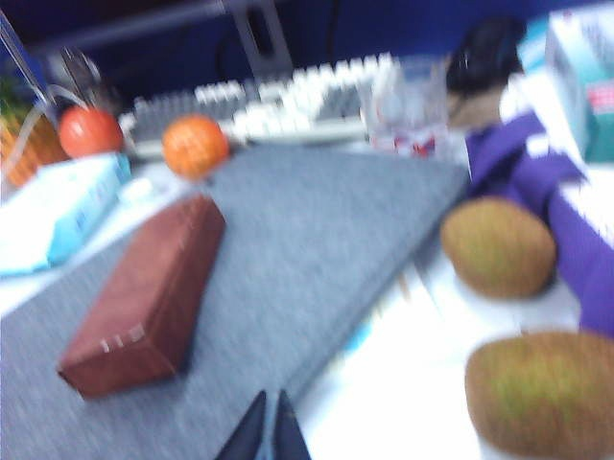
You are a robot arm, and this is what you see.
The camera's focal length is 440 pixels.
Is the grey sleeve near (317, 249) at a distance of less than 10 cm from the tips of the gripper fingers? No.
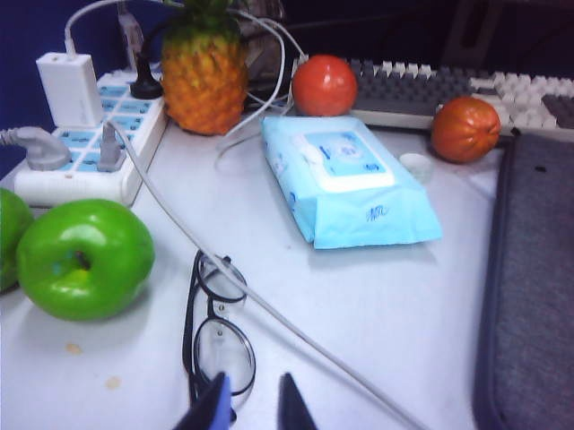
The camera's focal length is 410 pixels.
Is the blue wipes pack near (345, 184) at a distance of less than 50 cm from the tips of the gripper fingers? Yes.
